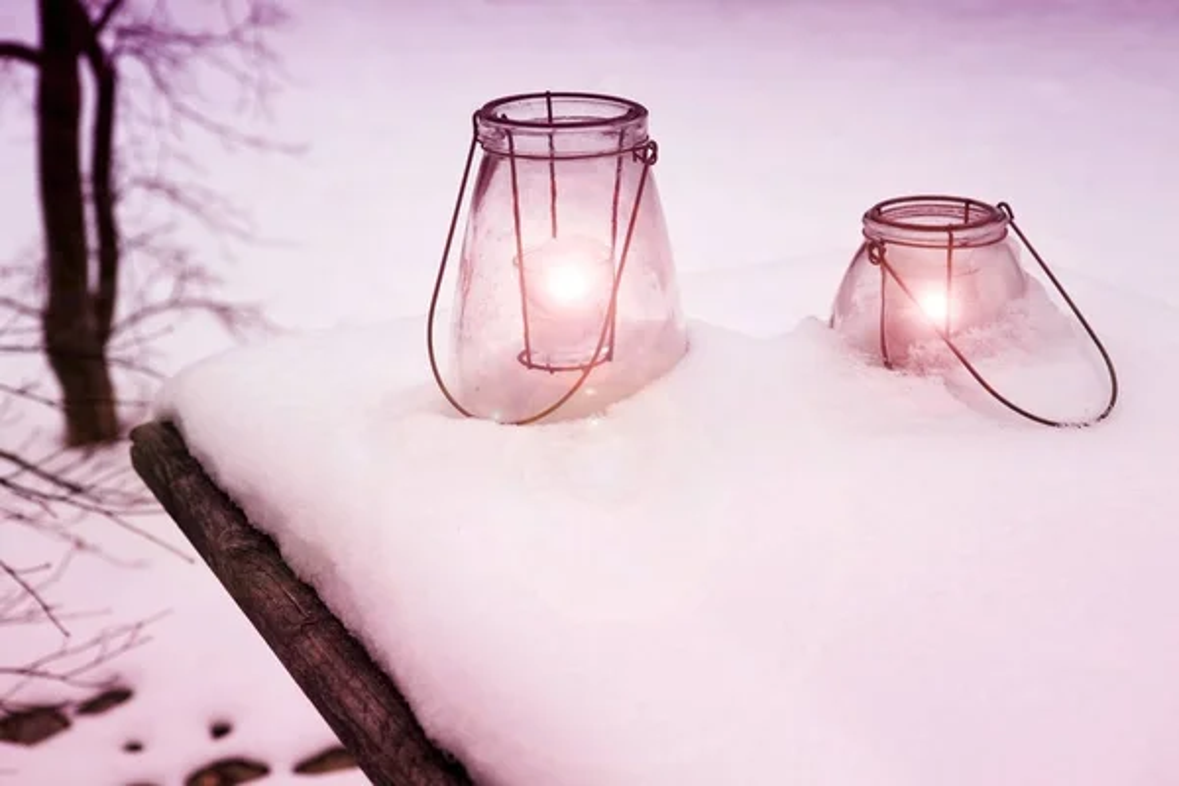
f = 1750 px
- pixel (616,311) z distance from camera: 825 millimeters
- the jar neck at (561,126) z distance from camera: 808 millimeters
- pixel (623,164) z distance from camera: 831 millimeters
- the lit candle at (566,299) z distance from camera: 830 millimeters
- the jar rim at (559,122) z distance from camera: 819 millimeters
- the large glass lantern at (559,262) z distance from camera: 830 millimeters
